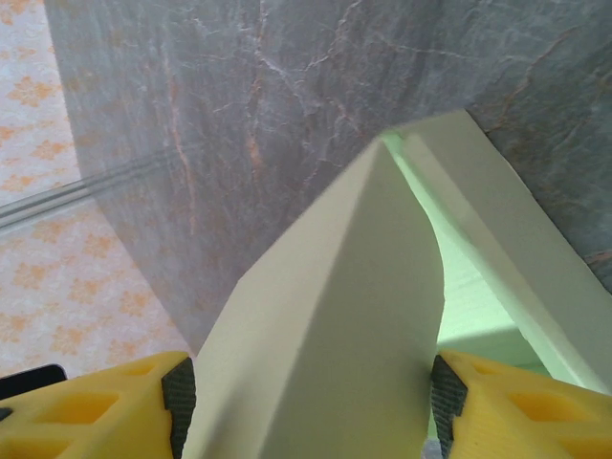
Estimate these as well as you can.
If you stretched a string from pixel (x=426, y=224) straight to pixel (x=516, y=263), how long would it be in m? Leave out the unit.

0.029

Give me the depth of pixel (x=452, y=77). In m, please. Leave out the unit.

0.128

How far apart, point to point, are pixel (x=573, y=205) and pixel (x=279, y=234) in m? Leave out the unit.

0.177

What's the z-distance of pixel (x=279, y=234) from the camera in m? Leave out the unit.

0.260

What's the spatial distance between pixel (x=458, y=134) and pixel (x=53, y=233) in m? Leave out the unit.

0.831

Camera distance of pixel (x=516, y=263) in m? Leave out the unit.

0.111

